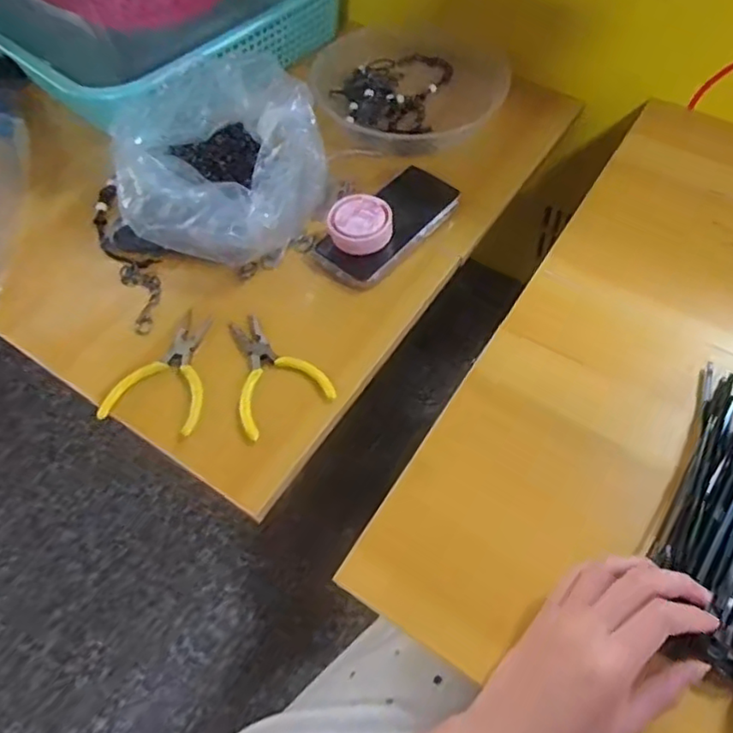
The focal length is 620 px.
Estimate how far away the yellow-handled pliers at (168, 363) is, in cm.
52.4
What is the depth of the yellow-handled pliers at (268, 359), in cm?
52.3
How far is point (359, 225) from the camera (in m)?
0.576
